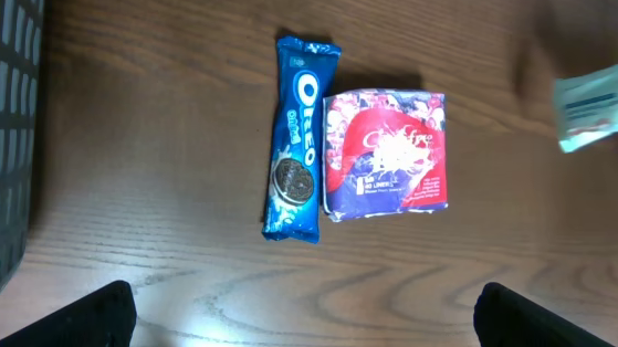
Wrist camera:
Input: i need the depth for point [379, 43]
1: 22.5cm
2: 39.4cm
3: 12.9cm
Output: 2
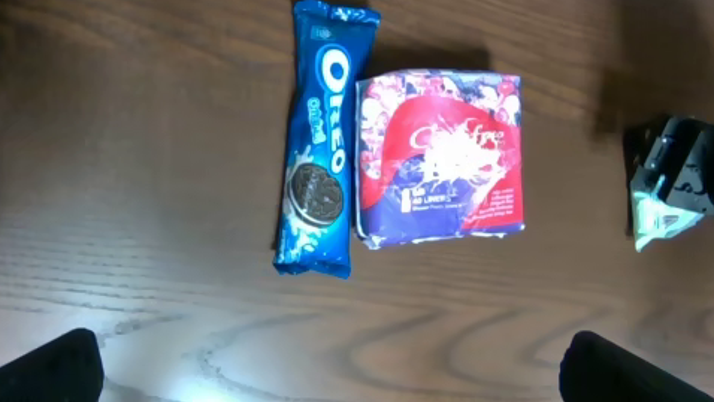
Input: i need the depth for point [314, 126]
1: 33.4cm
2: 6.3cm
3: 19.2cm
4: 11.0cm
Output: 1
